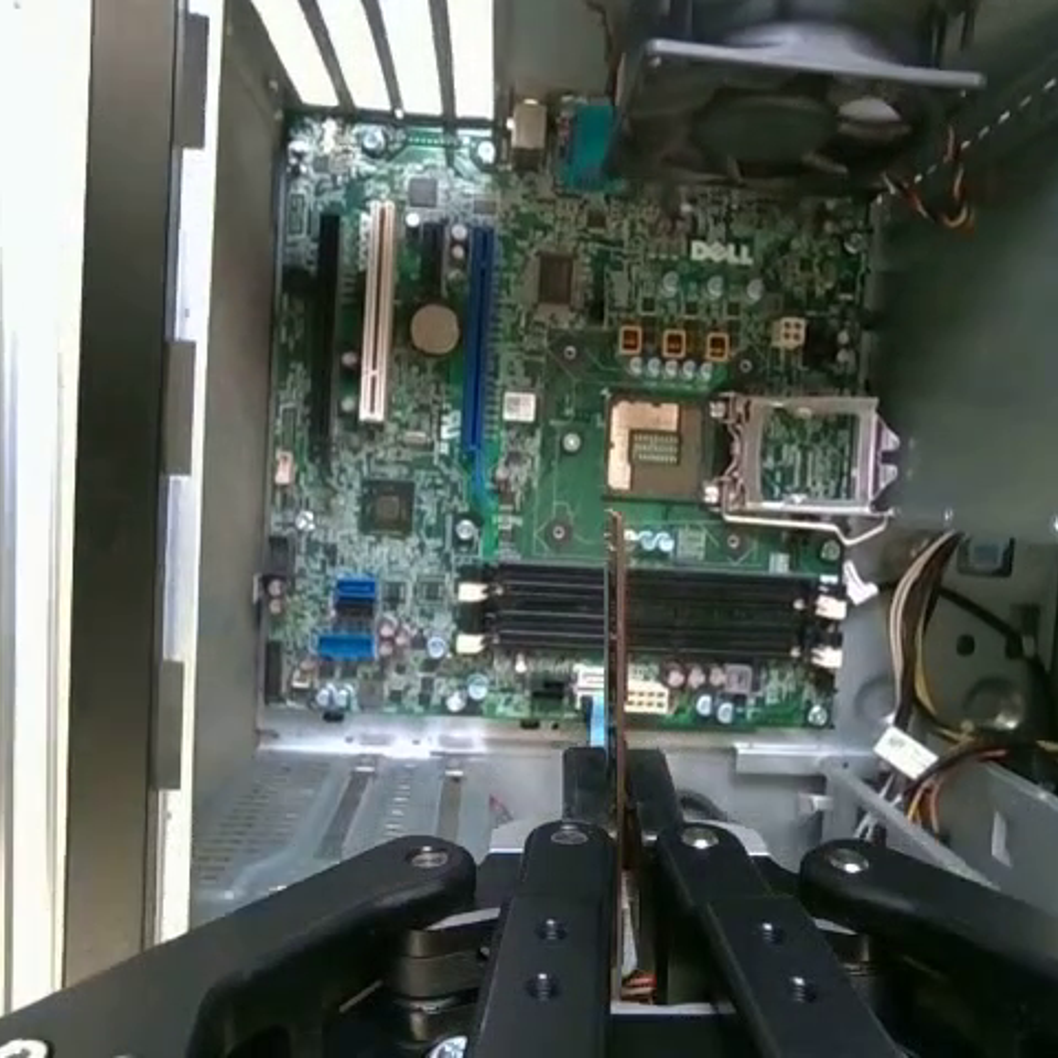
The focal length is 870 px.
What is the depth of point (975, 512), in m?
0.295
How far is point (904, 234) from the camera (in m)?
0.358
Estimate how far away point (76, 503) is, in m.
0.203
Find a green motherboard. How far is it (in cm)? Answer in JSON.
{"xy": [514, 331], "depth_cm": 36.3}
